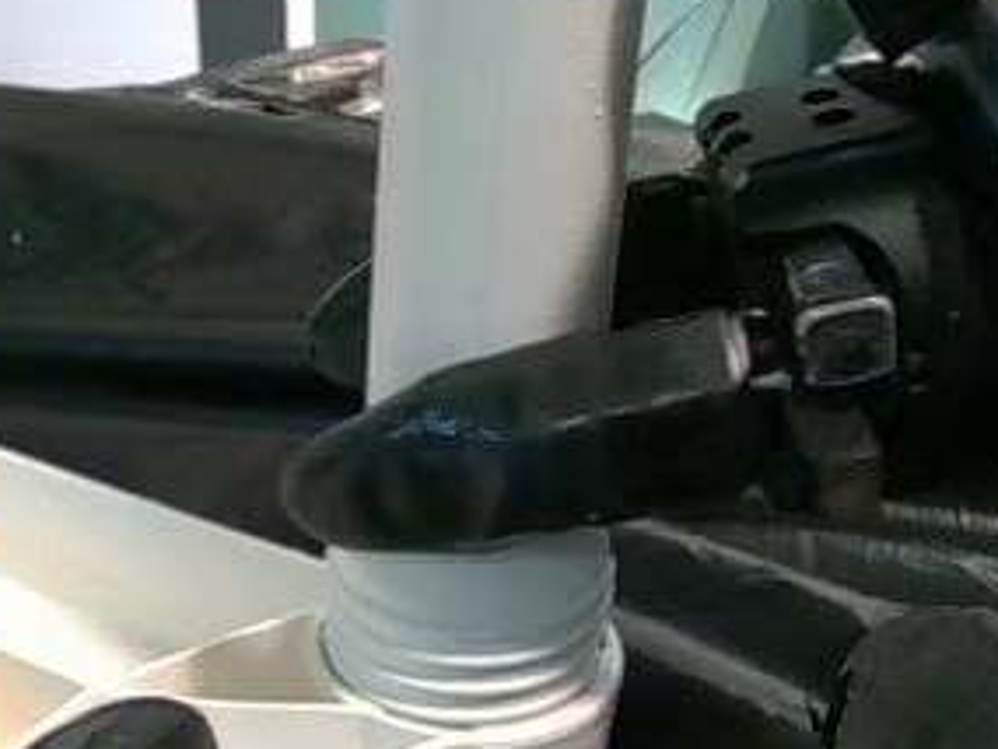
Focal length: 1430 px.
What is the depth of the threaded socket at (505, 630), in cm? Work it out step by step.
Real span ~ 4.5 cm
Edges: (323, 646), (606, 622)
Span in pixels = sqrt((606 - 323)**2 + (646 - 622)**2) = 284 px
Distance = focal length * real span / span in pixels = 1430 * 4.5 / 284 = 22.7 cm
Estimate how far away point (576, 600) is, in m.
0.219
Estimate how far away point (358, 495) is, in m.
0.203
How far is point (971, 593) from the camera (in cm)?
31.1
